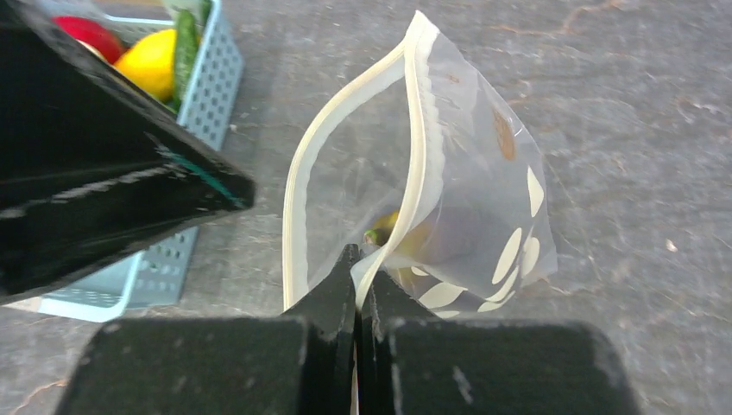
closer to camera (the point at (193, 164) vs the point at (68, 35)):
The point at (68, 35).
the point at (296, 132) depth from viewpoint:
0.39 m.
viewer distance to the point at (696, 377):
0.30 m.
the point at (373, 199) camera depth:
0.36 m.
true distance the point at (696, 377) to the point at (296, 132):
0.41 m.
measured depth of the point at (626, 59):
0.38 m.
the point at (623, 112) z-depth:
0.37 m.
